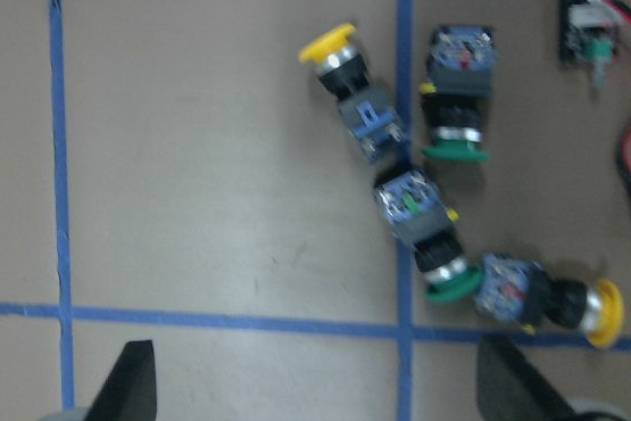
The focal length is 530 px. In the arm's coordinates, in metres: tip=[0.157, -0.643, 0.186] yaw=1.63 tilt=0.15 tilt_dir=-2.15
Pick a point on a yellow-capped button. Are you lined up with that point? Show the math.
Yellow-capped button: at (333, 41)
Going straight down, the gripper lands at: (327, 237)
Offset right in the image: about 0.007 m
Offset up in the image: about 0.123 m
Image right, in the arm's axes = (cos(yaw), sin(yaw)) = (cos(1.63), sin(1.63)) = (-0.059, 0.998)
Image up, in the arm's axes = (-sin(yaw), cos(yaw)) = (-0.998, -0.059)
Move = offset right * image right + offset up * image up = 0.007 * (-0.059, 0.998) + 0.123 * (-0.998, -0.059) = (-0.123, 0.000) m
Target = tip + move = (0.157, -0.643) + (-0.123, 0.000) = (0.034, -0.643) m
Distance to move = sqrt((-0.123)^2 + 0.000^2) = 0.123 m
Lined up (within 0.02 m)? 0.123 >= 0.02, so no
